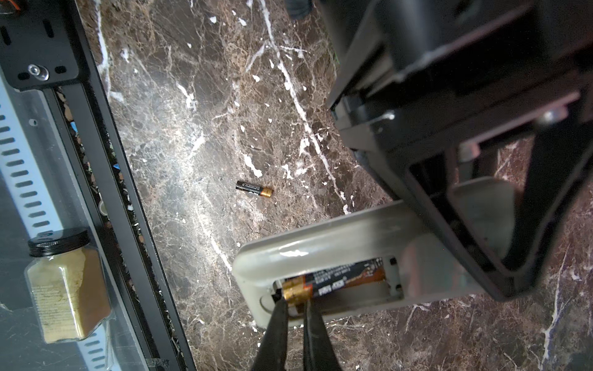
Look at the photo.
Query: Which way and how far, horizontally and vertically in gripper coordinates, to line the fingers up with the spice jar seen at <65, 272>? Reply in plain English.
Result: To line the gripper up with the spice jar seen at <65, 272> in its own frame, it should move 22.8 centimeters to the left and 7.2 centimeters down.
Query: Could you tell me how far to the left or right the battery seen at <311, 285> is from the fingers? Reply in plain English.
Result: To line the gripper up with the battery seen at <311, 285>, it needs to move 0.9 centimeters to the right.
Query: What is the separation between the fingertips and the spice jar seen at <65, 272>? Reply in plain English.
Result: Distance from the claw tips to the spice jar seen at <65, 272> is estimated at 25.7 centimeters.
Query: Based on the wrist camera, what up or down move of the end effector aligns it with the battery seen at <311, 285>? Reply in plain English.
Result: In the gripper frame, the battery seen at <311, 285>'s up/down displacement from the approach line is 0.7 centimeters up.
